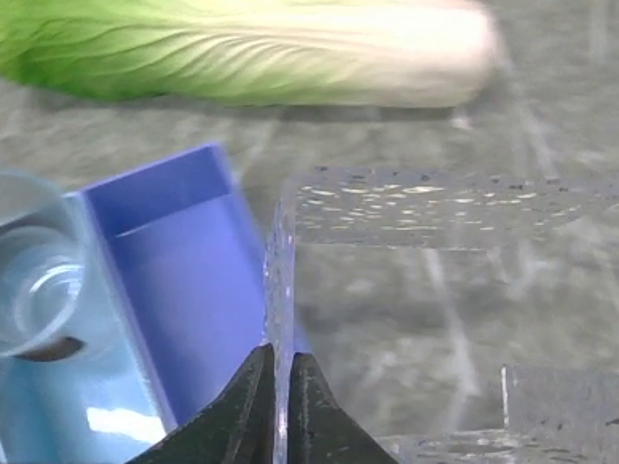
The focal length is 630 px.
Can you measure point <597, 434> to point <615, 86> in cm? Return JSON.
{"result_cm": 34}
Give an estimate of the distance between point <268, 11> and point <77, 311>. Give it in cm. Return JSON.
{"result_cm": 19}
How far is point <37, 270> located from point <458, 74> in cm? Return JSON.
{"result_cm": 26}
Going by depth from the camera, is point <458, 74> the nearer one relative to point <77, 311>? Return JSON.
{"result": false}
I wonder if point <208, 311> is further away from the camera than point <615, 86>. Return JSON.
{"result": false}
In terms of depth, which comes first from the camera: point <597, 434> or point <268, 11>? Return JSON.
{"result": "point <597, 434>"}
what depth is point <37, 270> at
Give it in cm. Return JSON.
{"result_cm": 32}
